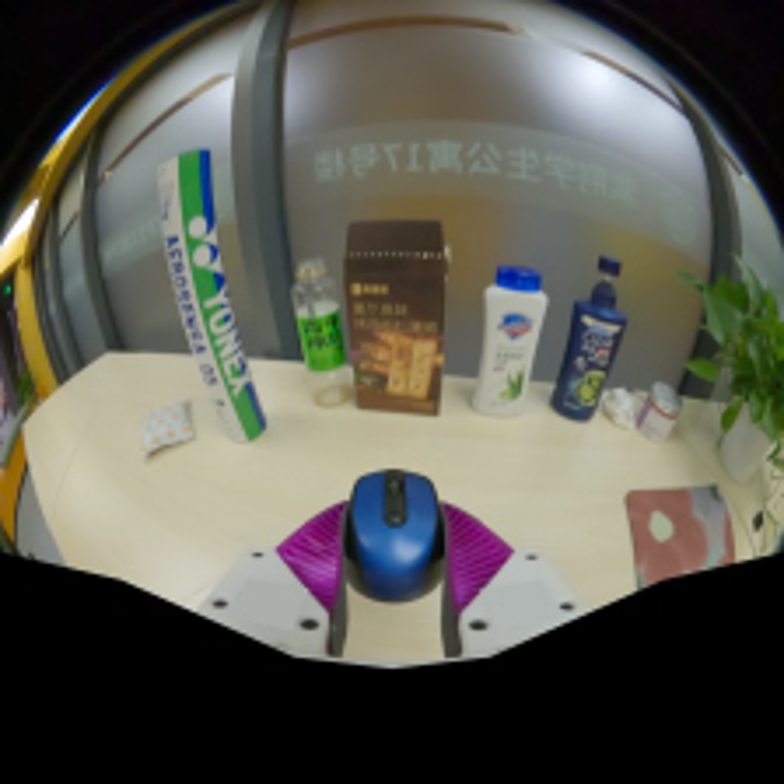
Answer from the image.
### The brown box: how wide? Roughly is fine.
11 cm

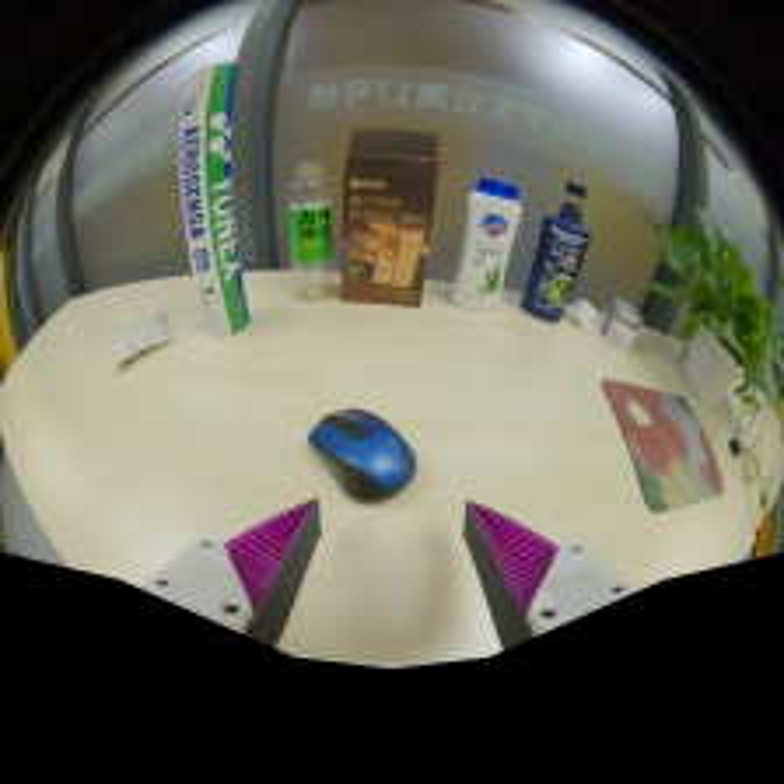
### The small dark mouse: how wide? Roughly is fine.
5 cm

